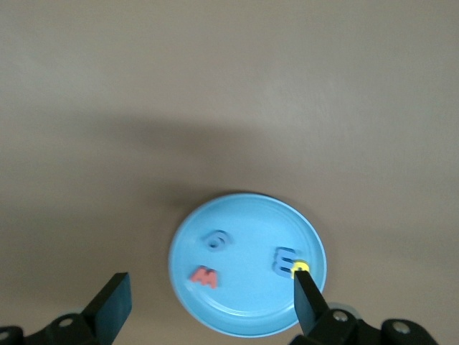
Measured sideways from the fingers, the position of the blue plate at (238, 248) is two centimetres to the right.
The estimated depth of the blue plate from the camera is thirty-seven centimetres.
